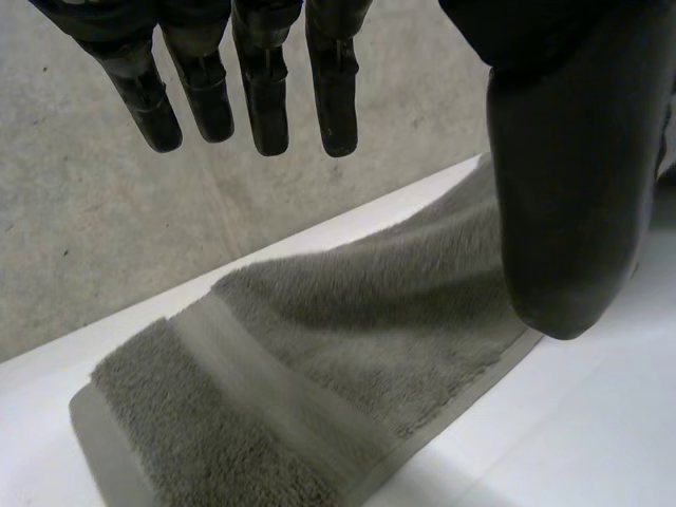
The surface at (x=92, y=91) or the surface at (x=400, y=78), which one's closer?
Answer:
the surface at (x=92, y=91)
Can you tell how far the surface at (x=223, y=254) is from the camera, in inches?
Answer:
25.2 inches
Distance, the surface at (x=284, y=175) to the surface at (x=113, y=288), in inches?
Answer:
11.9 inches
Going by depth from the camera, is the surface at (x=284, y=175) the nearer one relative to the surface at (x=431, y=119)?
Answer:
yes
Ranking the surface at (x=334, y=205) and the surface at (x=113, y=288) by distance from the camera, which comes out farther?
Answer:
the surface at (x=334, y=205)
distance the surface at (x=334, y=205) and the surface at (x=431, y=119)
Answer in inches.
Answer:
10.8 inches
